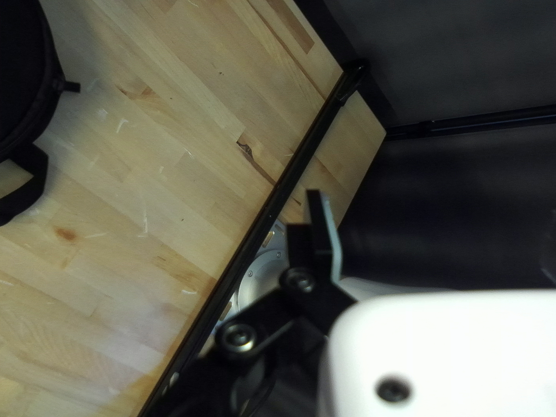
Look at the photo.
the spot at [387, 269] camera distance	87 cm.
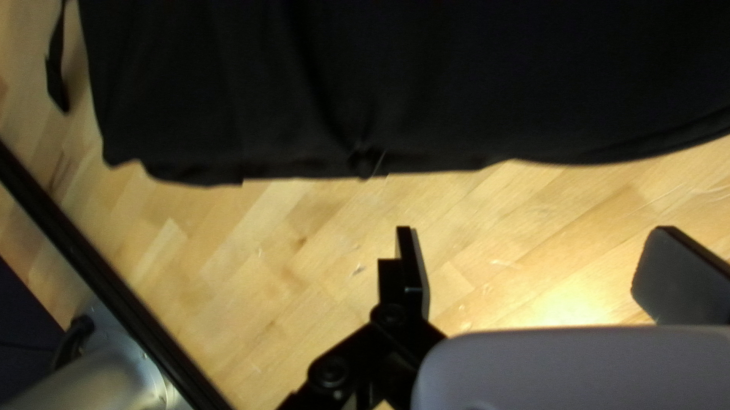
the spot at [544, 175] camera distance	26 cm.
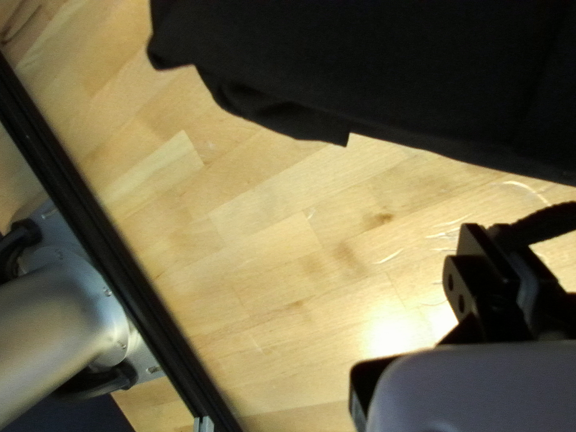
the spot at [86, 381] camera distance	41 cm.
